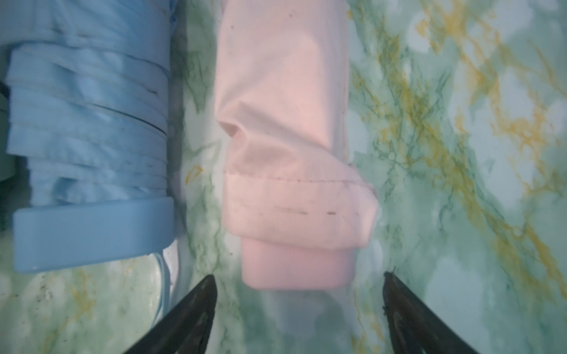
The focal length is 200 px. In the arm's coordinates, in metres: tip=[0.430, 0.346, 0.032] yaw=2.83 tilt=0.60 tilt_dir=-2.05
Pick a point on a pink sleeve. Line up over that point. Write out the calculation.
Pink sleeve: pixel (300, 204)
Where the gripper would land: (292, 273)
Gap right in the picture ≈ -0.002 m
Gap up in the picture ≈ 0.036 m
Picture right, in the arm's axes = (cos(yaw), sin(yaw)) = (cos(2.83), sin(2.83)) = (-0.952, 0.307)
Picture up, in the arm's axes = (-sin(yaw), cos(yaw)) = (-0.307, -0.952)
Move = gap right × picture right + gap up × picture up = -0.002 × (-0.952, 0.307) + 0.036 × (-0.307, -0.952) = (-0.009, -0.035) m
Goal = tip + move = (0.430, 0.346) + (-0.009, -0.035) = (0.421, 0.311) m
Distance to move = √((-0.009)² + (-0.035)²) = 0.036 m
Lined up to begin with (within 0.02 m)? 0.036 ≥ 0.02, so no
